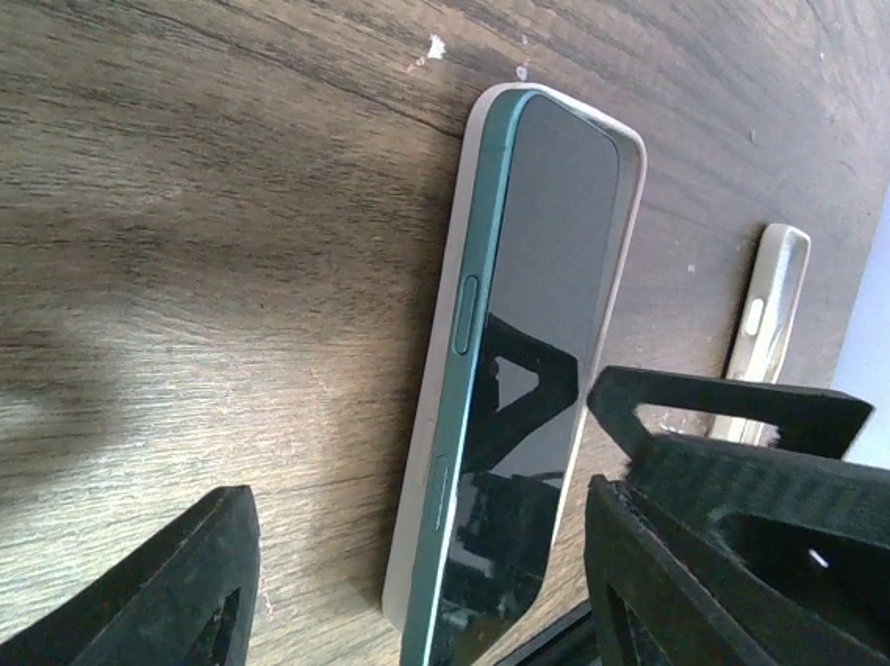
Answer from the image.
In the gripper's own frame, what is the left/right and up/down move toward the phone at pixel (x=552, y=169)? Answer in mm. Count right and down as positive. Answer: [31, -38]
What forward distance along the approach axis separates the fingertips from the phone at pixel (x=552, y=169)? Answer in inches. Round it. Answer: 3
